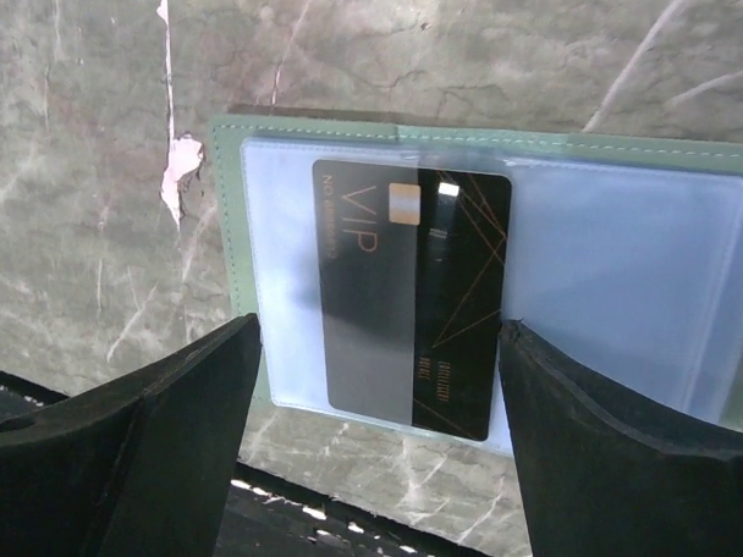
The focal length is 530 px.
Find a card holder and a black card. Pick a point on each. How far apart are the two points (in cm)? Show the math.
Card holder: pixel (650, 244), depth ≈ 13.4 cm
Black card: pixel (413, 221), depth ≈ 14.8 cm
Difference in the image plane ≈ 6.0 cm
Depth difference = 14.8 - 13.4 = 1.4 cm
Straight-line distance = √(difference in the image plane² + depth difference²) = √(6.0² + 1.4²) = 6.2 cm
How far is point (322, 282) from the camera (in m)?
0.168
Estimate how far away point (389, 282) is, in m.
0.159
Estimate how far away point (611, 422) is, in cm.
7.6
